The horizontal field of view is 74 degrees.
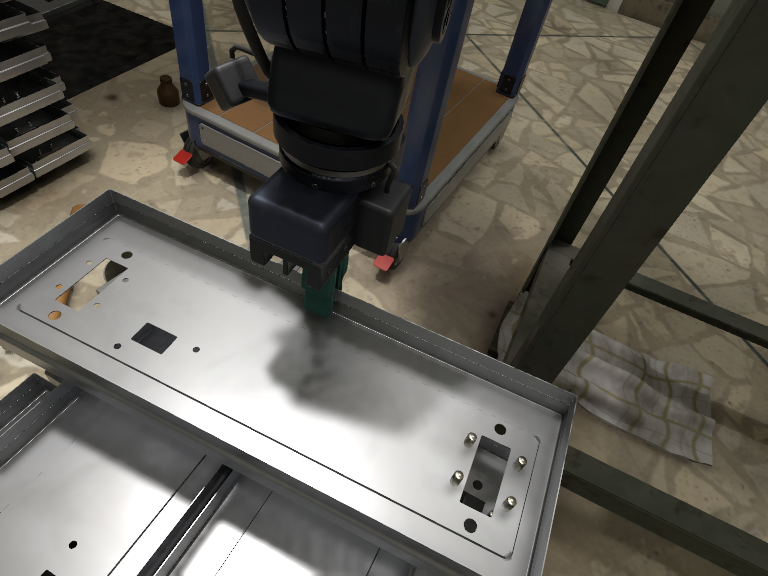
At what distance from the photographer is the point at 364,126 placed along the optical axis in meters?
0.244

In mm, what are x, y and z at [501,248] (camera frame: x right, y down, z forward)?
(259, -87, 1123)

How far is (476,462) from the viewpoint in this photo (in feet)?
1.421

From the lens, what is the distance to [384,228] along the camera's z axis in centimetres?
29.2

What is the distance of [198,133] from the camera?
1054mm

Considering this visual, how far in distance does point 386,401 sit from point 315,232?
14.4 centimetres

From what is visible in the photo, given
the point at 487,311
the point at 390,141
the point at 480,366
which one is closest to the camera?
the point at 390,141

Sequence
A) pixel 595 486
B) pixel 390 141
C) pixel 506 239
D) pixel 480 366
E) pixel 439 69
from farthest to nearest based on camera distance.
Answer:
1. pixel 506 239
2. pixel 439 69
3. pixel 595 486
4. pixel 480 366
5. pixel 390 141

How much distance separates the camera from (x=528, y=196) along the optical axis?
1.268 metres

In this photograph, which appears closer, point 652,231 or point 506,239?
point 652,231

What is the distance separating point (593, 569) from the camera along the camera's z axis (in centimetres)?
70.8

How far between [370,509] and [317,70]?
0.242 m

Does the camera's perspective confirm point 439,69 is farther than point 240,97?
Yes

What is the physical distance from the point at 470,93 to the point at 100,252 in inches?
40.93

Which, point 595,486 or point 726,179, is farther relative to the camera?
point 726,179

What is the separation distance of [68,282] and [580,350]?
803 millimetres

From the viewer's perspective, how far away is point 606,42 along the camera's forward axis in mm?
2042

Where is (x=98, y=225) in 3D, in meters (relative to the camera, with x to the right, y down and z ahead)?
(-0.231, -0.051, 0.413)

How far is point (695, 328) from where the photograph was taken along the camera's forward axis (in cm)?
105.0

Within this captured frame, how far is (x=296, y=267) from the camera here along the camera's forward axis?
82.1cm

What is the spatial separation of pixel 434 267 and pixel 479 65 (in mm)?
999

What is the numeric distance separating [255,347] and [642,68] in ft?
1.985

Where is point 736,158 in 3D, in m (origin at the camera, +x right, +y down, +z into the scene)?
(1.079, -0.396, 1.563)
